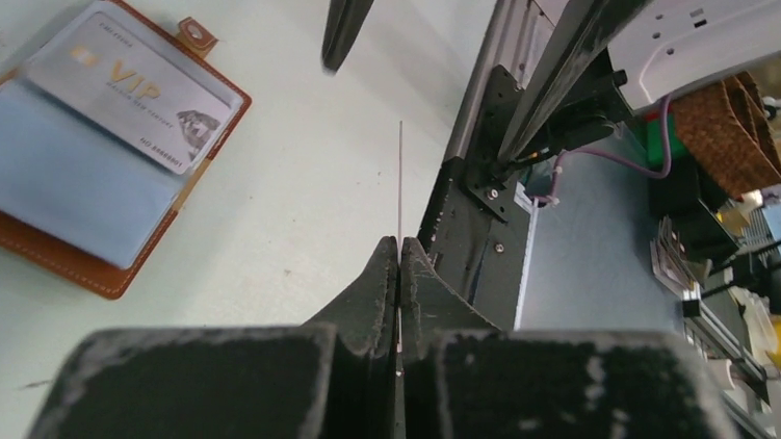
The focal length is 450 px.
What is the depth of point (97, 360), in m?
0.032
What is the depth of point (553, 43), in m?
0.156
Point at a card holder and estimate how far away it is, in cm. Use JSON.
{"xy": [70, 200], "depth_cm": 21.7}
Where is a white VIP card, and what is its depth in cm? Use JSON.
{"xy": [100, 70], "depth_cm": 24.1}
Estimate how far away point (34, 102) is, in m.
0.222
